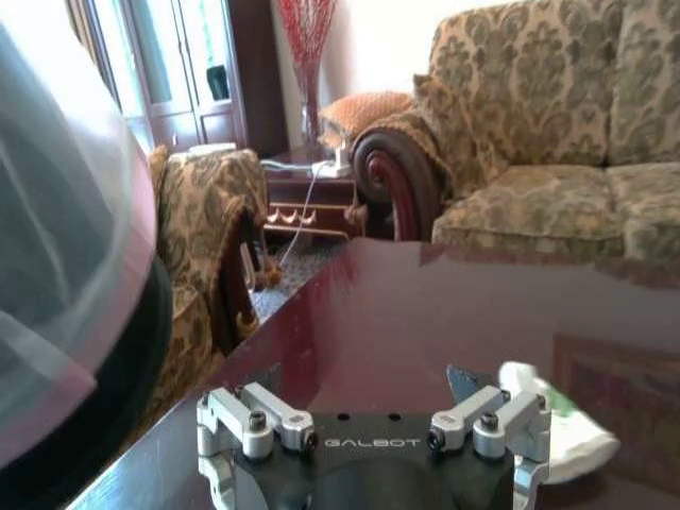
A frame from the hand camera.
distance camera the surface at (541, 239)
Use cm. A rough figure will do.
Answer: roughly 102 cm
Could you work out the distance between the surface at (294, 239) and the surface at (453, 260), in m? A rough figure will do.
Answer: roughly 1.15 m
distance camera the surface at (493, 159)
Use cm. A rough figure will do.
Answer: roughly 139 cm
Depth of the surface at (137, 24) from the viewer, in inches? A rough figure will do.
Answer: roughly 100 in
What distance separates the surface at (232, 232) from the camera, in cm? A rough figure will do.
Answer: roughly 100 cm
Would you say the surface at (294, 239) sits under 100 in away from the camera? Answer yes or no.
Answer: yes
